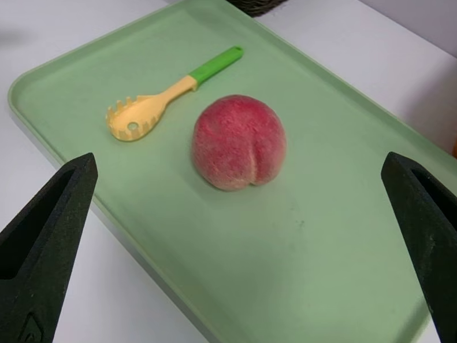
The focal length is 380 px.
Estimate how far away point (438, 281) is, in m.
0.087
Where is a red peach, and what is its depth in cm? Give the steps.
Location: (238, 142)
Opposite edges: (191, 149), (285, 134)
Size in pixels = sqrt((285 - 191)**2 + (149 - 134)**2) = 95 px
True size ~ 7.0 cm
Distance = focal length * true size / size in pixels = 380 * 7.0 / 95 = 28.0 cm
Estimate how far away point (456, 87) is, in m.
0.418
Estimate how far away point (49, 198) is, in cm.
9.6
